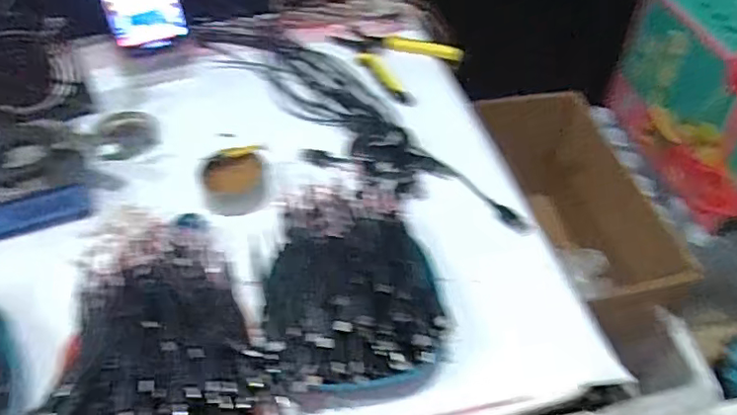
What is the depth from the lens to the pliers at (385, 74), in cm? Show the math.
Edges: (331, 38), (462, 59)
Real span across the line of sight ≈ 16.2 cm
Span in the image = √((462 - 331)² + (59 - 38)²) = 133 px
Focal length ≈ 590 px
Depth = focal length × real span / span in the image = 590 × 16.2 / 133 = 71.9 cm
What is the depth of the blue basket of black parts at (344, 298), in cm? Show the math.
Edges: (335, 186), (335, 406)
Real span across the line of sight ≈ 17.4 cm
Span in the image = 406 - 186 = 220 px
Depth = focal length × real span / span in the image = 590 × 17.4 / 220 = 46.7 cm
